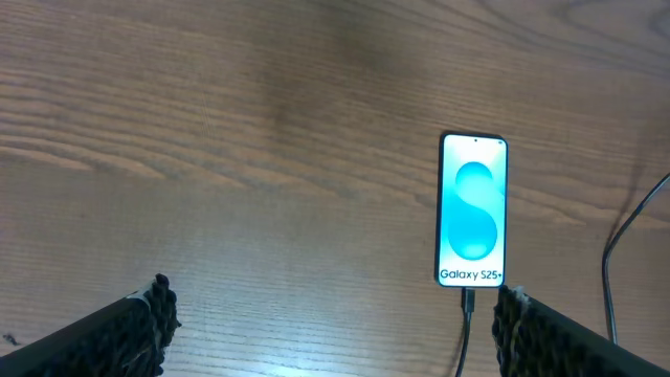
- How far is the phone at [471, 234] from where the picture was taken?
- The depth is 13.8 inches.
